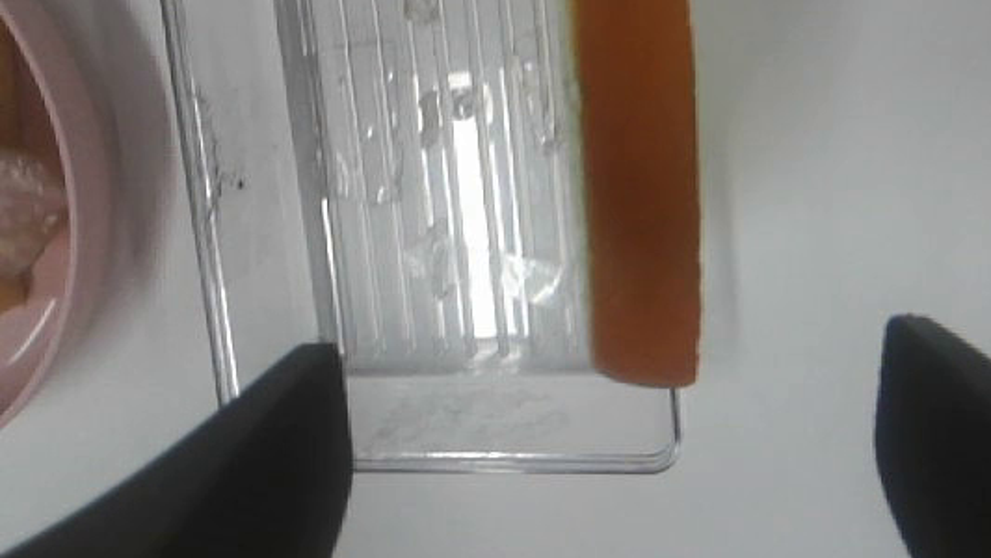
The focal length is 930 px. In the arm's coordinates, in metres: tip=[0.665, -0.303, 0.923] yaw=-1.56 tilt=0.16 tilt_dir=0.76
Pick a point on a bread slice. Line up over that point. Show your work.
Bread slice: at (634, 88)
Spot straight below the gripper: (618, 266)
Error right in the picture ~ 0.002 m
Error up in the picture ~ 0.033 m
Picture right, in the arm's axes = (cos(yaw), sin(yaw)) = (cos(-1.56), sin(-1.56)) = (0.011, -1.000)
Picture up, in the arm's axes = (-sin(yaw), cos(yaw)) = (1.000, 0.011)
Move = error right * picture right + error up * picture up = 0.002 * (0.011, -1.000) + 0.033 * (1.000, 0.011) = (0.033, -0.002) m
Goal = tip + move = (0.665, -0.303) + (0.033, -0.002) = (0.698, -0.305) m
Length of the move = sqrt(0.033**2 + (-0.002)**2) = 0.033 m
Lined up already (within 0.02 m)? 0.033 >= 0.02, so no
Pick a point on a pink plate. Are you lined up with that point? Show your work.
Pink plate: at (60, 125)
Spot straight below the gripper: (618, 266)
Error right in the picture ~ -0.175 m
Error up in the picture ~ -0.003 m
Picture right, in the arm's axes = (cos(yaw), sin(yaw)) = (cos(-1.56), sin(-1.56)) = (0.011, -1.000)
Picture up, in the arm's axes = (-sin(yaw), cos(yaw)) = (1.000, 0.011)
Move = error right * picture right + error up * picture up = -0.175 * (0.011, -1.000) + (-0.003) * (1.000, 0.011) = (-0.005, 0.175) m
Goal = tip + move = (0.665, -0.303) + (-0.005, 0.175) = (0.660, -0.128) m
Length of the move = sqrt((-0.005)**2 + 0.175**2) = 0.175 m
Lined up (within 0.02 m)? 0.175 >= 0.02, so no
